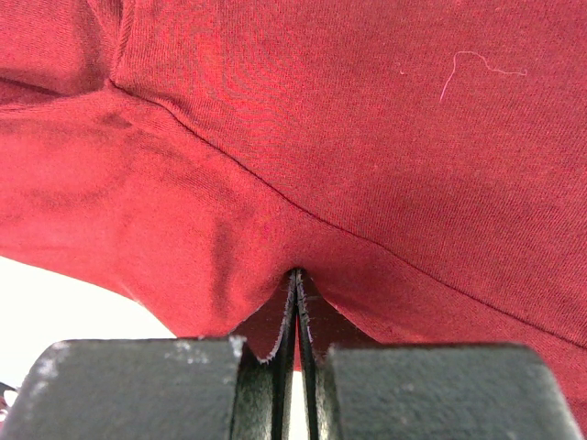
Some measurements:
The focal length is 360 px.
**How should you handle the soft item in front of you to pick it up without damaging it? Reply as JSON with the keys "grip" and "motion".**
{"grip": "pinch a fold of the material gently but firmly between your fingers", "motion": "lift slowly and avoid tugging hard on the seams"}

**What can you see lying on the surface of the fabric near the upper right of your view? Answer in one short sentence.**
A thin, pale, curved thread or hair is lying on the fabric.

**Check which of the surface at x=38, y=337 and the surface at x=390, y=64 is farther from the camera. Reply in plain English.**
The surface at x=38, y=337 is the farther one.

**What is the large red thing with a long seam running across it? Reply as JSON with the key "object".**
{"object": "a piece of red fabric, probably a garment"}

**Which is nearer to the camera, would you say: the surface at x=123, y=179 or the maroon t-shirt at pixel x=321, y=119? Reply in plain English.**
The maroon t-shirt at pixel x=321, y=119 is closer.

